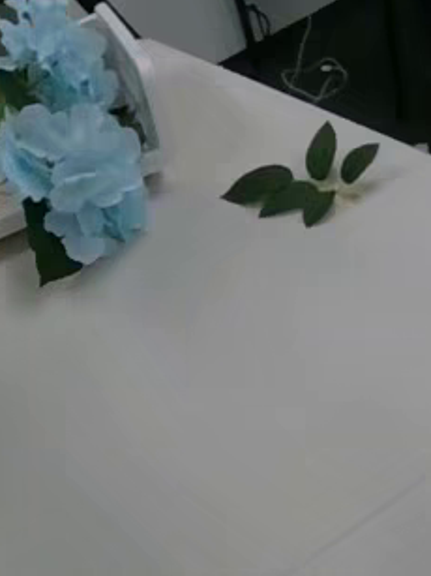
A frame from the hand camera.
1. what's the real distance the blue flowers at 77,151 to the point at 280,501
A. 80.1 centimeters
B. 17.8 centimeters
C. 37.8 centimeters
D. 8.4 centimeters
C.
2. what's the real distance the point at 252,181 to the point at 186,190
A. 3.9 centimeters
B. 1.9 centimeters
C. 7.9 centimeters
C.
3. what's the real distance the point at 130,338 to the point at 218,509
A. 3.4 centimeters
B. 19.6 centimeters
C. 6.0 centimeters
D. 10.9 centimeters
B.
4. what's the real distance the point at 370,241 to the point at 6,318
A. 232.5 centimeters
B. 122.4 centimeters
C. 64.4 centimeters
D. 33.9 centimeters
D.
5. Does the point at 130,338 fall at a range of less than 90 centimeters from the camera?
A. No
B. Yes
B.
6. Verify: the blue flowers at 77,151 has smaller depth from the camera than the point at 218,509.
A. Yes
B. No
B.
